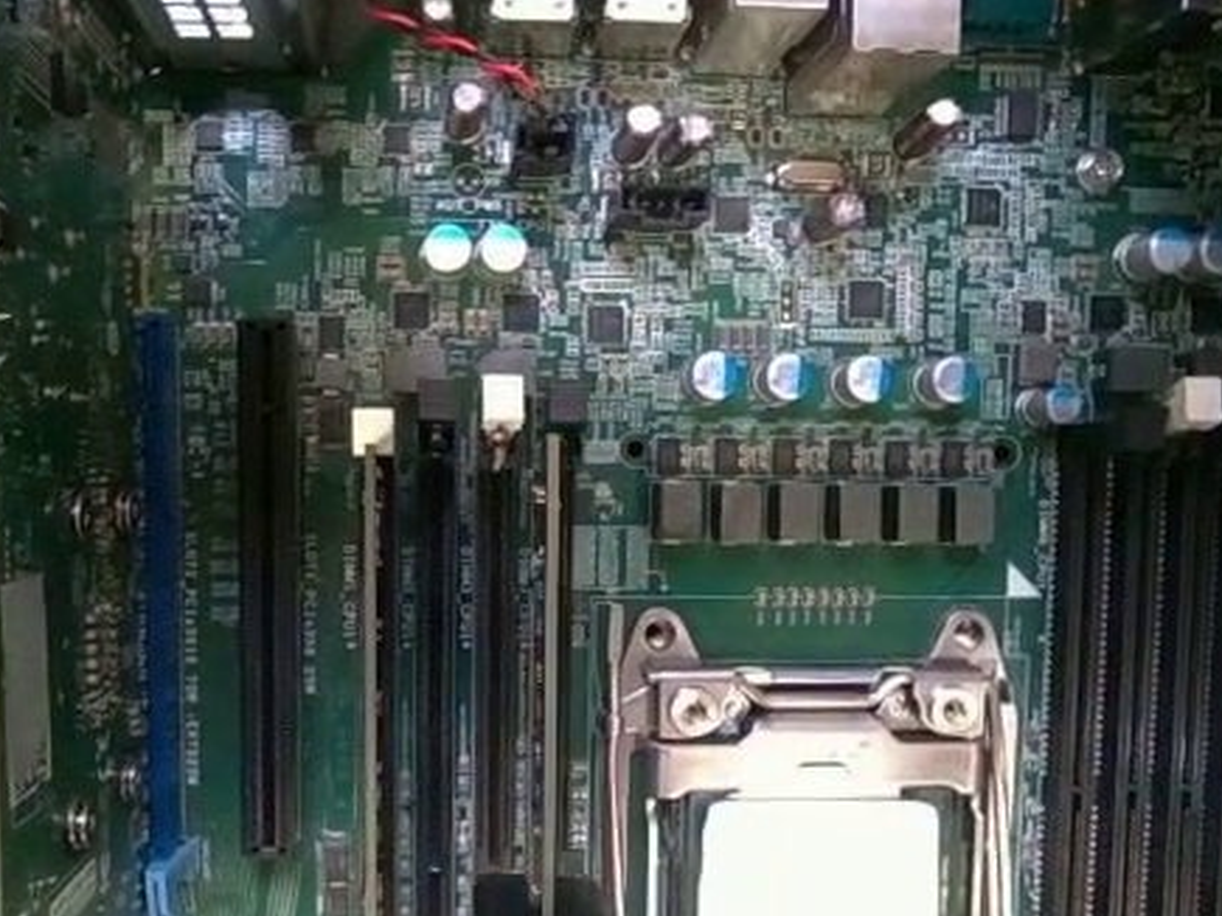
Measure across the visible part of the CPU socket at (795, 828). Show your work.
Real size ≈ 7.2 cm
Edges: (608, 828), (1012, 828)
Size in pixels = 1012 - 608 = 404 px
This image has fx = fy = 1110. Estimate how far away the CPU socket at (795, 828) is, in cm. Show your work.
Depth = focal length * real size / size in pixels = 1110 * 7.2 / 404 = 19.8 cm
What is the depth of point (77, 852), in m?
0.149
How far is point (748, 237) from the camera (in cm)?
19.1
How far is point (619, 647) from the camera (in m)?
0.192
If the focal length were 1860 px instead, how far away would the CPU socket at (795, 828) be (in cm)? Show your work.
Depth = focal length * real size / size in pixels = 1860 * 7.2 / 404 = 33.1 cm
